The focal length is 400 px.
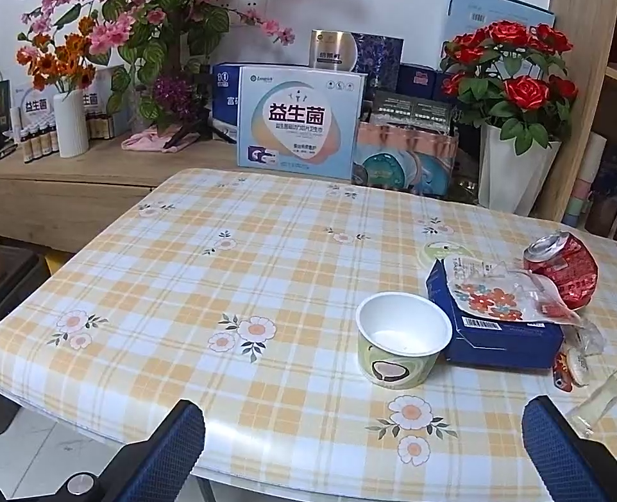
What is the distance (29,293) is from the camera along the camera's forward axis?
2.758 ft

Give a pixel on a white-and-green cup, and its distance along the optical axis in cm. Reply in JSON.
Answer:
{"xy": [403, 336], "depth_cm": 37.4}

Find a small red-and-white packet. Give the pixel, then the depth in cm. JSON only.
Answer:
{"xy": [571, 365], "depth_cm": 33.6}

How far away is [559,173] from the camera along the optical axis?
0.70 meters

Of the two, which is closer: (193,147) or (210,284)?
(210,284)

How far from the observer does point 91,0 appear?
0.76 metres

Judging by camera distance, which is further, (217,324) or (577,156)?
(577,156)

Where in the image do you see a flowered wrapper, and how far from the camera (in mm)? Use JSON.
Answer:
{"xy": [492, 293], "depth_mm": 391}

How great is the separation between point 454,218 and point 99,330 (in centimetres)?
58.5

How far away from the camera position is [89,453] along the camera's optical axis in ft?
2.33

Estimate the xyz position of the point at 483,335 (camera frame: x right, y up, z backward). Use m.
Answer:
(0.159, -0.075, -0.328)

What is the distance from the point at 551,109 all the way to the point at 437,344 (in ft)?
1.89

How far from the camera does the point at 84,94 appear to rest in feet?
3.52

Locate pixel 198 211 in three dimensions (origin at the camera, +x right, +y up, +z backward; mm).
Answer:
(-180, 66, -626)

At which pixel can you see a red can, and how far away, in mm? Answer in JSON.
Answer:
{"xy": [566, 268], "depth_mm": 422}

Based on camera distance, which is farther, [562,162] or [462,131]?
[462,131]

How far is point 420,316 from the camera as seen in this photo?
0.37 m

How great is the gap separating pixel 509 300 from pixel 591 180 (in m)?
0.54

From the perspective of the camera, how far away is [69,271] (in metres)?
0.46

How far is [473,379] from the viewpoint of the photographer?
0.34 meters

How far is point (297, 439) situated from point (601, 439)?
29.1 centimetres

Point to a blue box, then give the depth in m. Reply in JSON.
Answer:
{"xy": [494, 336], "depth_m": 0.327}
